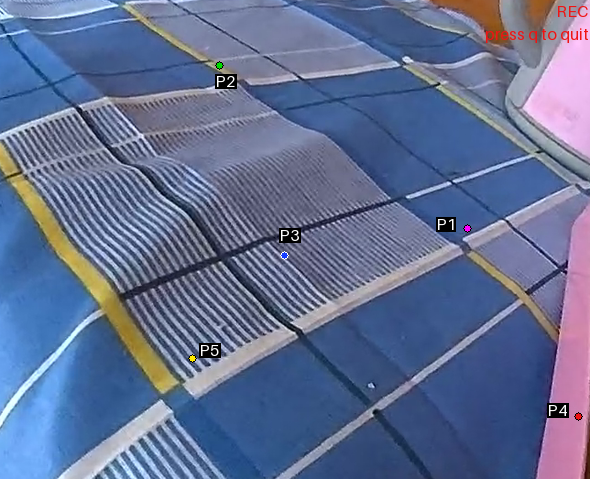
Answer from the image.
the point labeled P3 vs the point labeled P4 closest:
the point labeled P4
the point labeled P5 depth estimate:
17.0 centimetres
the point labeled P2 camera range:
35.8 centimetres
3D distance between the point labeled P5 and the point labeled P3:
6.2 centimetres
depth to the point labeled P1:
27.2 centimetres
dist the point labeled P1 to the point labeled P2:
19.4 centimetres
